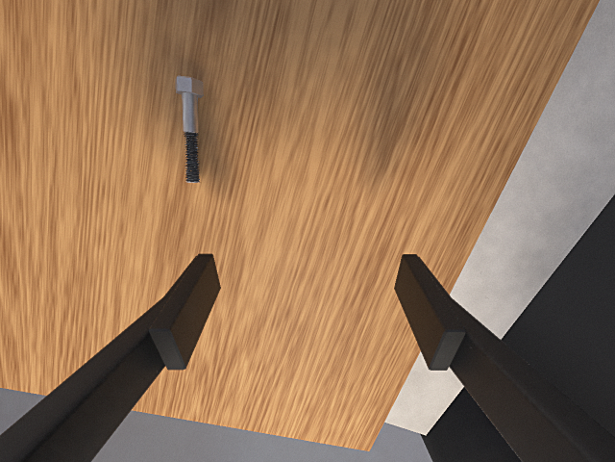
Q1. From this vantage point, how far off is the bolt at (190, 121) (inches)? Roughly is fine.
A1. 5 in

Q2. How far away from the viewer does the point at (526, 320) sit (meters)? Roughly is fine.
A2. 0.41 m

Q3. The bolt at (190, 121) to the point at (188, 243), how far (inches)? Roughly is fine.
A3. 3 in

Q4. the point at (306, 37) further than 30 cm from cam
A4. no

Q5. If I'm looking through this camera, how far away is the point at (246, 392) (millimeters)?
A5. 197 mm

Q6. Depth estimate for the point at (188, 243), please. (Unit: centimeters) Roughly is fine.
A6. 16 cm

